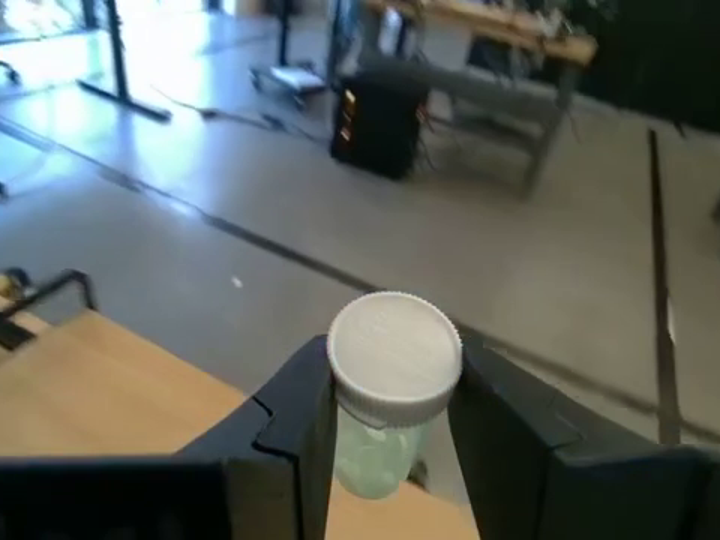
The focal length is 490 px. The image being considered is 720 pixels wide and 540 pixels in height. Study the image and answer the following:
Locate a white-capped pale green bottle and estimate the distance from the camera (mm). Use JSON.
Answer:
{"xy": [387, 393], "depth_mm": 87}

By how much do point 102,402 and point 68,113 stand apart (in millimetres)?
3162

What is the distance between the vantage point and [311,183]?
8.651 feet

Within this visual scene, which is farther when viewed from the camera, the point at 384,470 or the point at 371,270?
the point at 371,270

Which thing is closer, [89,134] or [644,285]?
[644,285]

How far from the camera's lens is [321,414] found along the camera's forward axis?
0.077 m

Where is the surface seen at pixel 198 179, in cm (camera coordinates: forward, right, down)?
(247.7, -82.8, -46.6)

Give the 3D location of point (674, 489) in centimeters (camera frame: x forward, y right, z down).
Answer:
(4.0, 2.6, 1.8)

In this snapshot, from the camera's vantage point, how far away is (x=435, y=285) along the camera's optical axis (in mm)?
2100

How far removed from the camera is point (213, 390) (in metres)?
0.301

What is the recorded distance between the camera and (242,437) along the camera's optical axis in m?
0.062

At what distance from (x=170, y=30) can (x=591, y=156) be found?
3.678 metres

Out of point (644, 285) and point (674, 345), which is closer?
point (674, 345)

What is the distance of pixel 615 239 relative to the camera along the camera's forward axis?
2689 millimetres

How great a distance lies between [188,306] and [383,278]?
2.620 feet

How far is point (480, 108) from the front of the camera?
3.013 m

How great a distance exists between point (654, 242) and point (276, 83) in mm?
2681

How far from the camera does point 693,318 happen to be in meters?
2.211
